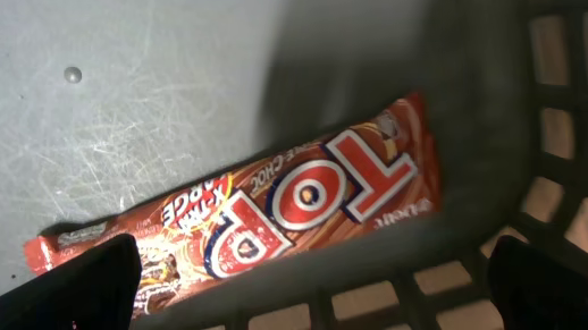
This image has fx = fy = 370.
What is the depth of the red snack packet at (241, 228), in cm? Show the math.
True size ~ 4.1 cm
Endpoints: (222, 176), (256, 265)
Size in the image = sqrt((256 - 222)**2 + (265 - 176)**2) = 95 px
Distance = focal length * true size / size in the image = 370 * 4.1 / 95 = 16.0 cm
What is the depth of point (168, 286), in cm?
15.6
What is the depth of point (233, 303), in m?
0.17
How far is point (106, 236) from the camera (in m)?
0.15
